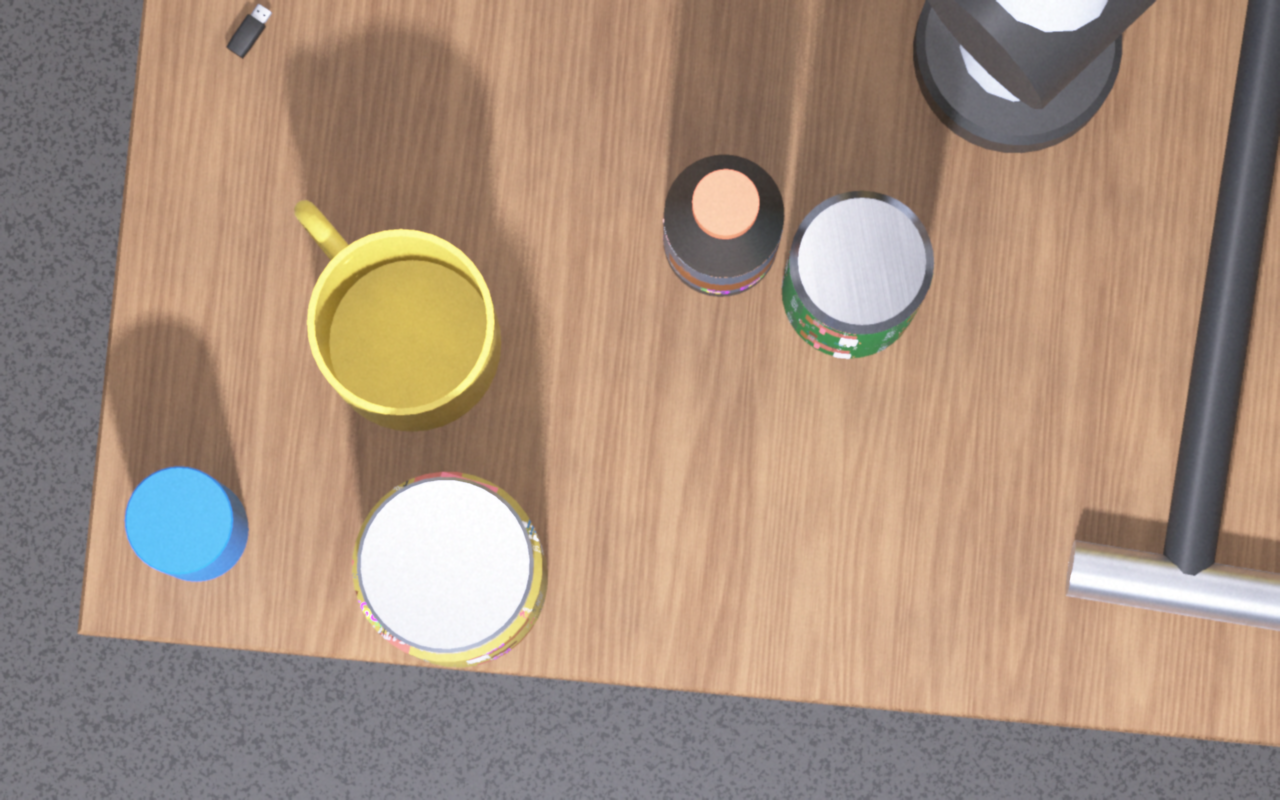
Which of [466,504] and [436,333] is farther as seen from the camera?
[436,333]

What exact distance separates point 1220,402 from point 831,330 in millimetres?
207

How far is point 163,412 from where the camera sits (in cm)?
203.5

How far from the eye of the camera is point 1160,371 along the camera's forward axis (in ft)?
6.679

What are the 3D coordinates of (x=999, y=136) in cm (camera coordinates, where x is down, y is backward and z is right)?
(-12.6, -201.2, 17.1)

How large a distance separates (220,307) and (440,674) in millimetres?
923

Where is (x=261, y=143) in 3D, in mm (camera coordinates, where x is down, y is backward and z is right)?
(-124, -2046, -183)

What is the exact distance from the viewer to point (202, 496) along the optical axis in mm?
1952

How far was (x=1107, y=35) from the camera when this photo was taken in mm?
1853

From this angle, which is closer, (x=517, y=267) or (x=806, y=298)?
(x=806, y=298)

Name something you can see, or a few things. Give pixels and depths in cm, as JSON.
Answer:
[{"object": "bottle", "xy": [722, 225], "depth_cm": 190.6}, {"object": "jar", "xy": [450, 569], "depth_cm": 189.0}]

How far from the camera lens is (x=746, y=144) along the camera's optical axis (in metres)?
2.046

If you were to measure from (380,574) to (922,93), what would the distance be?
1.219ft

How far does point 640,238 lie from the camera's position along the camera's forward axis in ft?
6.699

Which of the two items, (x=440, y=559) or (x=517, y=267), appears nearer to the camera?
(x=440, y=559)

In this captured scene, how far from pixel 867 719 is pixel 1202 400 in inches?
37.34

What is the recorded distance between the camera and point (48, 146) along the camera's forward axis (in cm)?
296.2

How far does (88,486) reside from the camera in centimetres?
294.2
